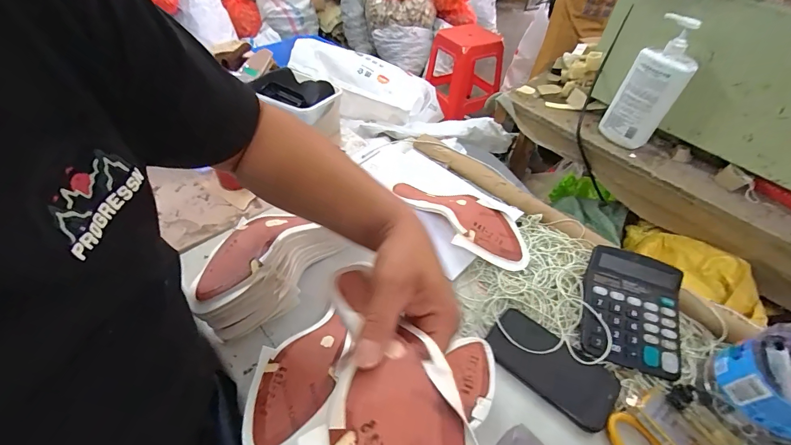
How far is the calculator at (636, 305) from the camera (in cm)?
45.2
